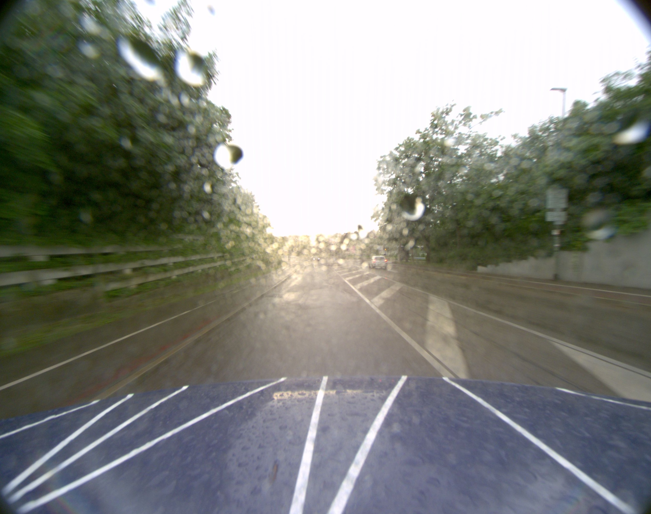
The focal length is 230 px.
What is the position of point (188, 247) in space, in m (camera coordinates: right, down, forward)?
(-7.30, -0.50, 12.48)

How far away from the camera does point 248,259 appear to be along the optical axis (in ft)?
72.5

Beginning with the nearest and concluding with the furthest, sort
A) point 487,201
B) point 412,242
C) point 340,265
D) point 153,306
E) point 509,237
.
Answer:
point 153,306, point 509,237, point 487,201, point 340,265, point 412,242

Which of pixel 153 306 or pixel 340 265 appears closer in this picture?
pixel 153 306

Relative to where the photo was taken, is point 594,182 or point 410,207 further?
point 410,207

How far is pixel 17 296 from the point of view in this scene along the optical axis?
17.1 feet

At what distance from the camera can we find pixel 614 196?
10.4 meters

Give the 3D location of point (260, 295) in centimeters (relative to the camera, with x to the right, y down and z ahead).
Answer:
(-274, 164, 992)

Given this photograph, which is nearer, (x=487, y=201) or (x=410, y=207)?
(x=487, y=201)

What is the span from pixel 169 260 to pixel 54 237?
4.28 meters

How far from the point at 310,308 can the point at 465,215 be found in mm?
14463

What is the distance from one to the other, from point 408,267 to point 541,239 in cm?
1638

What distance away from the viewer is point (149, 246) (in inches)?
369

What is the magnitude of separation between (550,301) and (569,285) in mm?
3734

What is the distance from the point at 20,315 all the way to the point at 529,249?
18.6 metres

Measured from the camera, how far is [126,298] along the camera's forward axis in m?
7.75

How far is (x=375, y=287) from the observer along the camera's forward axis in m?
12.2

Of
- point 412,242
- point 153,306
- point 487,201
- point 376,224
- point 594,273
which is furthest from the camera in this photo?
point 412,242

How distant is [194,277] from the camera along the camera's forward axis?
12.2 metres

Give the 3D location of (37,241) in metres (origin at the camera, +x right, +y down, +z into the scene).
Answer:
(-7.54, -0.39, 6.14)

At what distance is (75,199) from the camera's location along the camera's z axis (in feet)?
23.2

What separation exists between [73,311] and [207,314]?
3.23 metres

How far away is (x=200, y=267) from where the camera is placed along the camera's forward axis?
42.3ft
